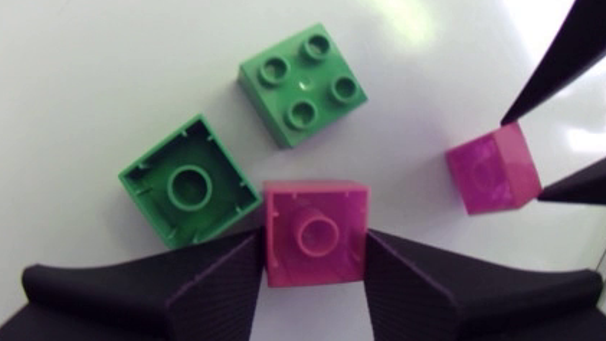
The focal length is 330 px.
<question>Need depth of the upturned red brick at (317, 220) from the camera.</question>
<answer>95 mm</answer>
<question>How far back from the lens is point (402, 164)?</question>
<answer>129 mm</answer>
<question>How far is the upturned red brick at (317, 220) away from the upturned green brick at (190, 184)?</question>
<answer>38 mm</answer>
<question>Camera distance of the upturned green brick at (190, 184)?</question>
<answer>92 mm</answer>
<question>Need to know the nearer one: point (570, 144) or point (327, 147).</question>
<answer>Point (327, 147)</answer>
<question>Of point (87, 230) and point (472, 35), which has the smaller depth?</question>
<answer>Point (87, 230)</answer>
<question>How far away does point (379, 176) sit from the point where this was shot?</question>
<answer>127 mm</answer>
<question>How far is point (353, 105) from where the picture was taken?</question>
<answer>102 mm</answer>
